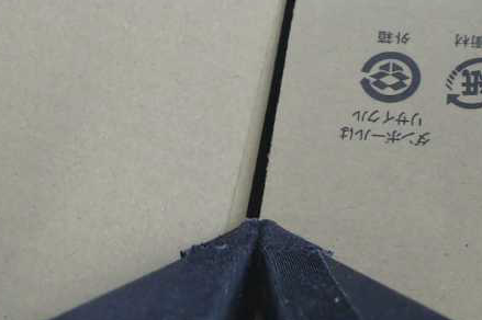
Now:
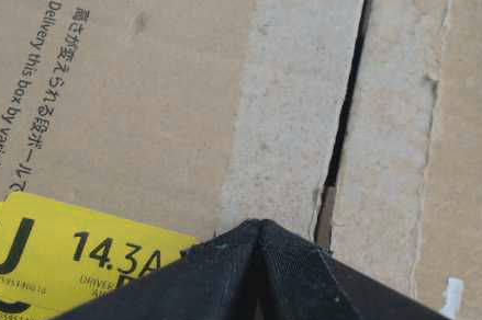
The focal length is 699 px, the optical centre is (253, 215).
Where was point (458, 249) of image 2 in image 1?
out of view
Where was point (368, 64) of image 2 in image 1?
out of view
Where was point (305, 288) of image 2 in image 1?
on the gripper
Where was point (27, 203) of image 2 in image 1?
out of view
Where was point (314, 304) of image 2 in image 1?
on the gripper
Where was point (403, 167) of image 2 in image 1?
out of view
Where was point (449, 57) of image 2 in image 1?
out of view
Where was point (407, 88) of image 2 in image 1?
out of view
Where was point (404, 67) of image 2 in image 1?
out of view
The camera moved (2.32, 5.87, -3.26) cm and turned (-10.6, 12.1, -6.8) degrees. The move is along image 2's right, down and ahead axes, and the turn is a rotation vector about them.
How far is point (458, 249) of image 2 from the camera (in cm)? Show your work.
Match in image 1: out of view, so can't triangulate
Depth by eye ≈ 20.7 cm
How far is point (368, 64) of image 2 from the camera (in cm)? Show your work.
Match in image 1: out of view, so can't triangulate
Depth by eye ≈ 22.5 cm
